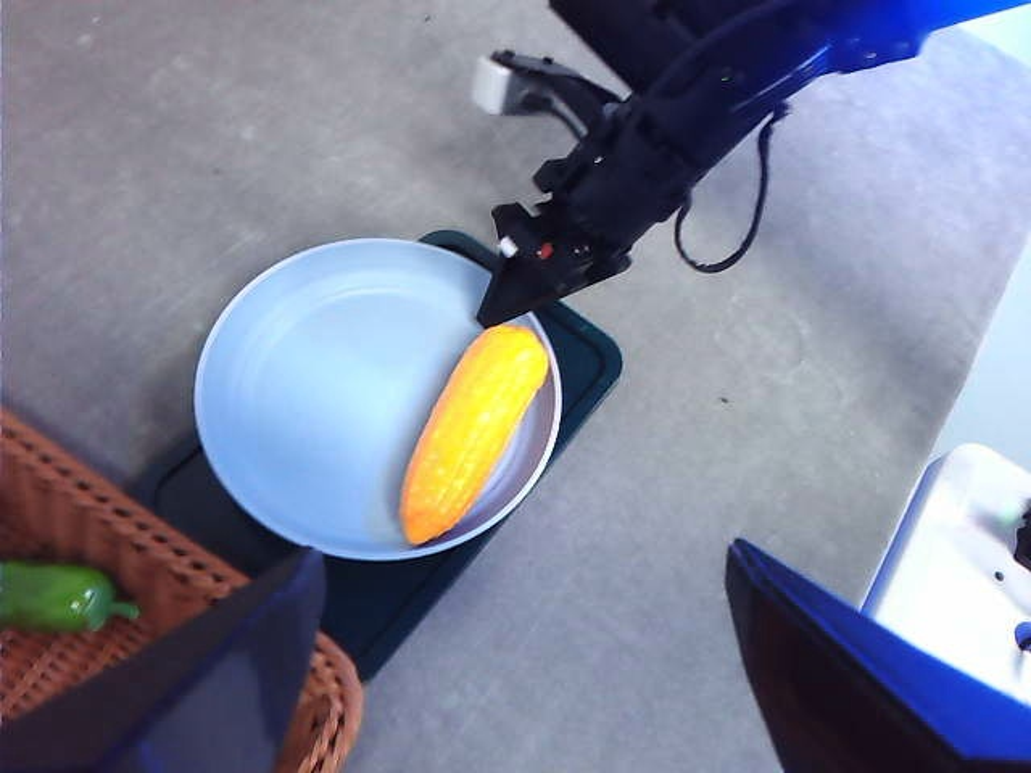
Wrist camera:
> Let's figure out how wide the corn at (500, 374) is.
About 4.7 cm.
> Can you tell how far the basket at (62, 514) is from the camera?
About 34.8 cm.
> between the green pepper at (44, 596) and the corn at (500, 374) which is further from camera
The corn.
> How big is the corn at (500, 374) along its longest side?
About 14.0 cm.
